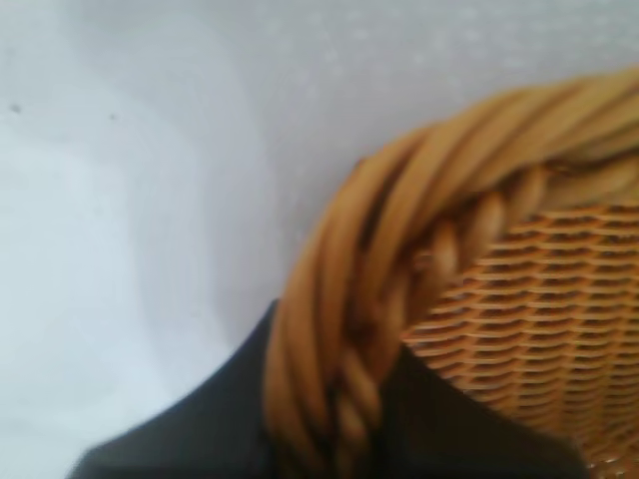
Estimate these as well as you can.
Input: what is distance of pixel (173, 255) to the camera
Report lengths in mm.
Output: 160 mm
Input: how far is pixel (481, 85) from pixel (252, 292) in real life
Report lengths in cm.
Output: 10.2 cm
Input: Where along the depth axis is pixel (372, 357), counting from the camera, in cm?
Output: 8.9 cm
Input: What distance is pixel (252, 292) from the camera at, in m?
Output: 0.172 m
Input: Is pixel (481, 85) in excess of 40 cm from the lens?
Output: Nope
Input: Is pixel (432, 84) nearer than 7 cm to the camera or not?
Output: Nope
